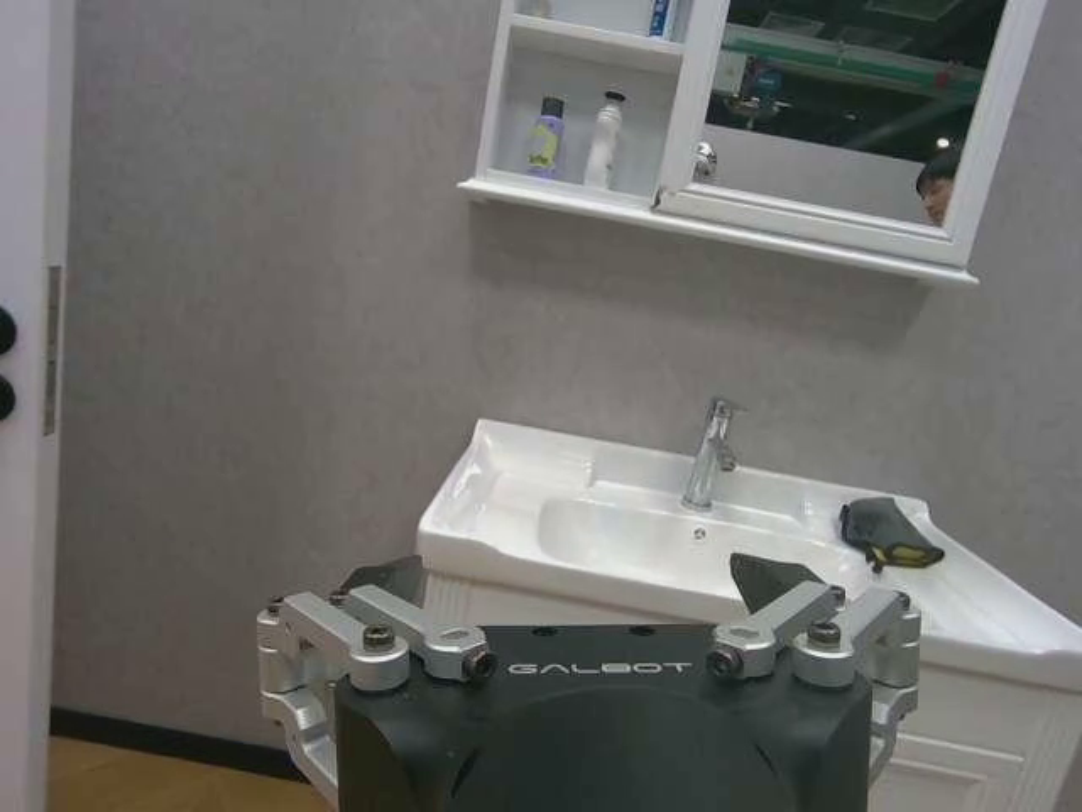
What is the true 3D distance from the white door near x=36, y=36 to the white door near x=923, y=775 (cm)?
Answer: 117.9cm
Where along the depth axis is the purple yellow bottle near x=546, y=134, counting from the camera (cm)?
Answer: 101.0cm
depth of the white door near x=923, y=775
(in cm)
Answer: 77.2cm
